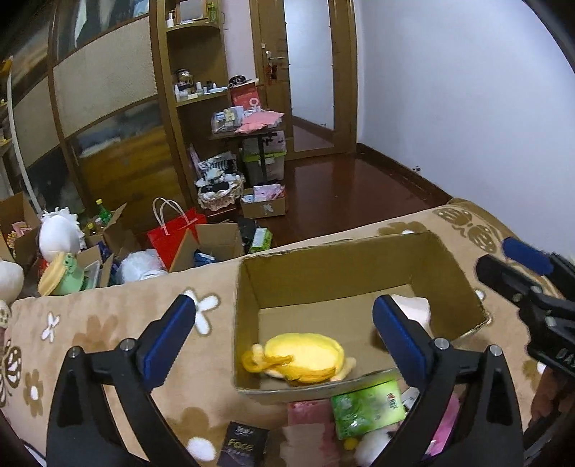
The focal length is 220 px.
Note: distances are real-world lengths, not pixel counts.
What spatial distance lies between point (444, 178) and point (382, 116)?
31.07 inches

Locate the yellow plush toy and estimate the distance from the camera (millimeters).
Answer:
(306,357), 204 millimeters

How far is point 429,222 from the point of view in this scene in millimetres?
411

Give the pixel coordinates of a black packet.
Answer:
(244, 447)

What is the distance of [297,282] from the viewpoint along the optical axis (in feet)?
0.897

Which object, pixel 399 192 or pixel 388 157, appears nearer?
pixel 399 192

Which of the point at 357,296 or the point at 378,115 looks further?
the point at 378,115

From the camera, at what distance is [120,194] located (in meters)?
1.079

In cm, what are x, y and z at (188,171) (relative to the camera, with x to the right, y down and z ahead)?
(-52.7, -35.0, 110.2)

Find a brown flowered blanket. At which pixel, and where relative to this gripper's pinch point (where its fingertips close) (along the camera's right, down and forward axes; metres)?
(119, 308), offset (-0.302, 0.100, 0.175)

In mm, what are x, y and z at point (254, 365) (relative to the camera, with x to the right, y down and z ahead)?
(-29, 126, 187)

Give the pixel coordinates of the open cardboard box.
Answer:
(359, 262)

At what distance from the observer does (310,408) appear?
0.591 feet

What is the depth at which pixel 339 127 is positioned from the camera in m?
1.854

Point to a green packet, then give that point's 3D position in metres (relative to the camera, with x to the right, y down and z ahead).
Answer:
(370, 404), at (0.089, 0.175, 0.167)

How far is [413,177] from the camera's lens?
1474 mm

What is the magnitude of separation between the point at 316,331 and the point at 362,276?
95 millimetres

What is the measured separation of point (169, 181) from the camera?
3.763 feet

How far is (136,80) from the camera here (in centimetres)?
70.3

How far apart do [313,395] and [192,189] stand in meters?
1.206

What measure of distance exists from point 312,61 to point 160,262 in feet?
6.049

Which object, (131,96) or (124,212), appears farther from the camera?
(124,212)
